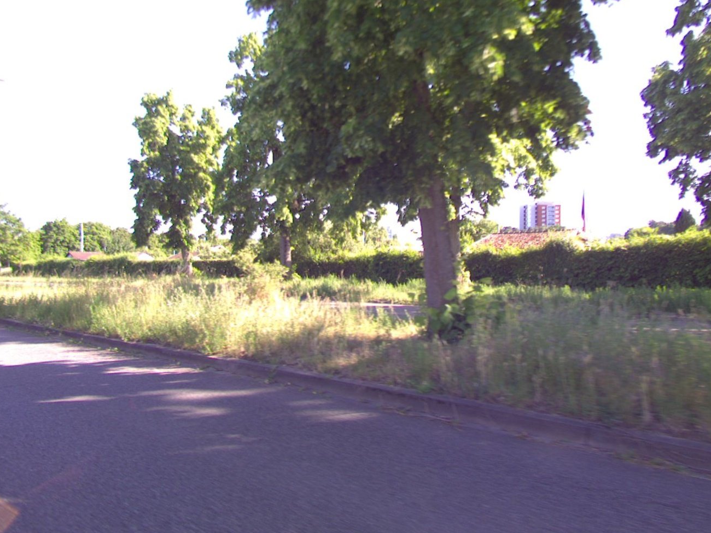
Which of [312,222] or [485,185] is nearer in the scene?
[485,185]

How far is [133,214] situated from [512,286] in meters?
28.2

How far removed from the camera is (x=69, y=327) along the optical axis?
38.7 ft

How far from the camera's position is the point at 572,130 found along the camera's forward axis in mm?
7869

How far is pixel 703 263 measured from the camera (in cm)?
2083

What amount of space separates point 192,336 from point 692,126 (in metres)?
15.8

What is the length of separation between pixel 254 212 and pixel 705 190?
74.2ft

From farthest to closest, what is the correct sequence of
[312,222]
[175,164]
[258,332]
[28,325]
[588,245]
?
1. [175,164]
2. [312,222]
3. [588,245]
4. [28,325]
5. [258,332]

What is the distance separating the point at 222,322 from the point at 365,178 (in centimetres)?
371

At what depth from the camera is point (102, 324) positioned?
11219mm

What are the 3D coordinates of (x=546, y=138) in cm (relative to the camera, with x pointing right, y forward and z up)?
(273, 780, 179)

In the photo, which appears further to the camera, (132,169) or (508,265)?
(132,169)

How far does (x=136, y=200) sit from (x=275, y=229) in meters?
12.3

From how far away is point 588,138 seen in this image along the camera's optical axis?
7.75 metres

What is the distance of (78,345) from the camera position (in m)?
10.7

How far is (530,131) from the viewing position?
7.90m

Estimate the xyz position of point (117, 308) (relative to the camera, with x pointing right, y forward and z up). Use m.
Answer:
(-4.99, 11.43, -0.85)

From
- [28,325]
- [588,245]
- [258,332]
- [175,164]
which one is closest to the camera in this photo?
[258,332]

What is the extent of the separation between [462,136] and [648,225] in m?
37.4

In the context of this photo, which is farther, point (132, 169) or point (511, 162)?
point (132, 169)

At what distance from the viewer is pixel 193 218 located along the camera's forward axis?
38111 mm

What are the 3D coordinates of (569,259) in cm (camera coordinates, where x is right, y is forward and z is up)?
(956, 2442, 29)

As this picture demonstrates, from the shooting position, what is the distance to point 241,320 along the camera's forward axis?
31.8 ft
